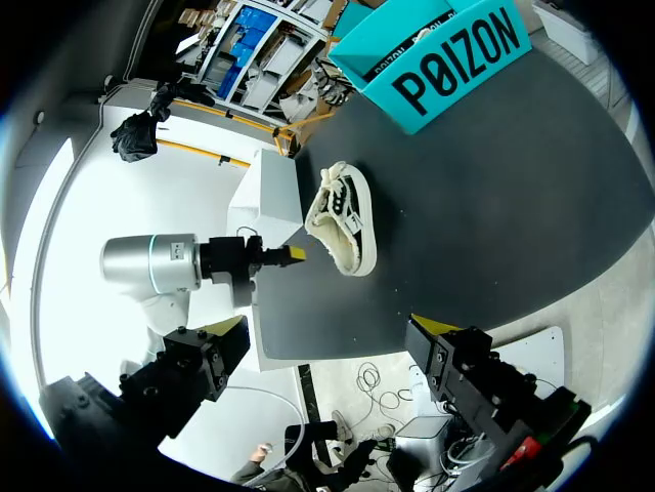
Q: Can you tell how much farther the camera is from point <257, 408> than from point <312, 175>? Roughly is fine. Spell it out.
A: Sixty-three centimetres
Q: Could you estimate how much farther point <457, 230> is from the camera than point <514, 276>? Roughly is fine. Spell it out.
A: Eight centimetres
Q: How far into the scene is point <239, 145>, counting from the camera? Roughly is fine. Spell it out.
A: Two hundred seven centimetres
Q: Are the camera and point <156, 239> separated by more than 14 centimetres? (Y/N)
A: Y
